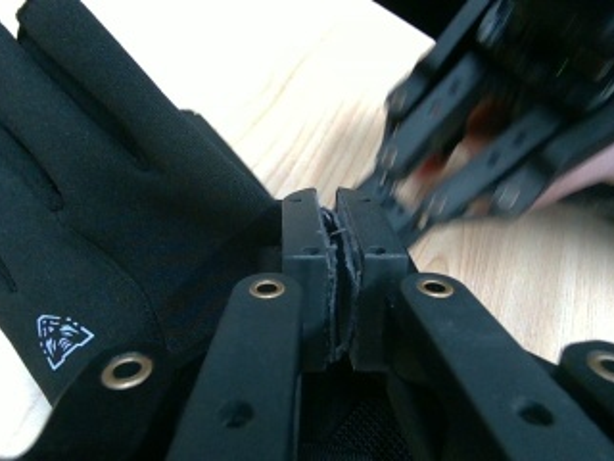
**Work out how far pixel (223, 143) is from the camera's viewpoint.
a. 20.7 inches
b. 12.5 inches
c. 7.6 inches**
c

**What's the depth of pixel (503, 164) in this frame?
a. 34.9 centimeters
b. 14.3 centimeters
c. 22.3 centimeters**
b

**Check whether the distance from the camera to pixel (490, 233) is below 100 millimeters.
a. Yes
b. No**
b

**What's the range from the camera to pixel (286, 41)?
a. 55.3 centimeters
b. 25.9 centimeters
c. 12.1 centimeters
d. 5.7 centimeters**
b

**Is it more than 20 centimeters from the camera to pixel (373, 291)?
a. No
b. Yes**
a

